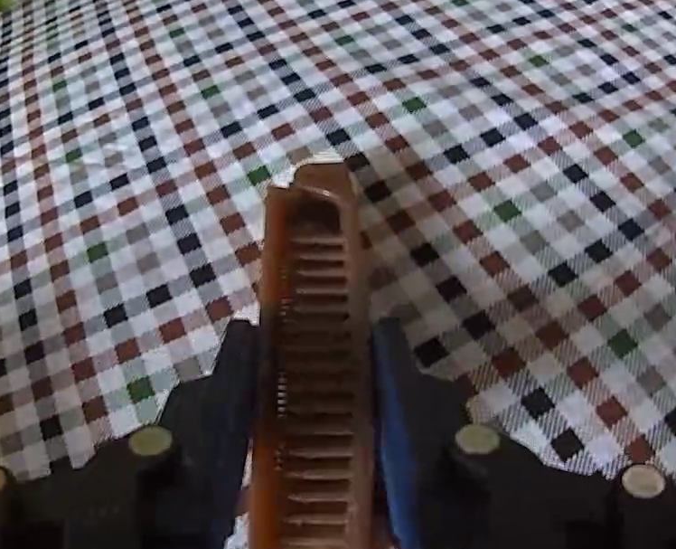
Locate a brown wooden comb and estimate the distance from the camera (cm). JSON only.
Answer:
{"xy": [312, 302], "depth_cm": 12.4}

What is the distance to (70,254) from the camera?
0.16 metres

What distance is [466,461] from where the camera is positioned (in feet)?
0.26

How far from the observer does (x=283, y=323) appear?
0.12m

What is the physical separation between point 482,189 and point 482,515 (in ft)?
0.34

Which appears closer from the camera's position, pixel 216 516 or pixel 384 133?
pixel 216 516

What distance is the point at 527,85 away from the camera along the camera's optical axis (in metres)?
0.17

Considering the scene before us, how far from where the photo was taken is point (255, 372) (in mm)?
110

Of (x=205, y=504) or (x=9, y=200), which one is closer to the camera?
(x=205, y=504)

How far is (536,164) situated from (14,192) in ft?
0.58

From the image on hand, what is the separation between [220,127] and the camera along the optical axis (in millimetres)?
178

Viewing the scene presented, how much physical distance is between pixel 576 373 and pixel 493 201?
55 mm

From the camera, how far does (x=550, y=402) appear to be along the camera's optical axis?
12.0cm

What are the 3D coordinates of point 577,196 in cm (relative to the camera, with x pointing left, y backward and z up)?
(-7.0, -14.9, 2.1)

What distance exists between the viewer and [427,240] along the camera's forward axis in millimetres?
147

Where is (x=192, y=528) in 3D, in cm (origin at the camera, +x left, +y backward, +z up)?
(2.0, -7.0, -3.6)

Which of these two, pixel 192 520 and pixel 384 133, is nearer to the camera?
pixel 192 520

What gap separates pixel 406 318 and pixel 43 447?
99 mm
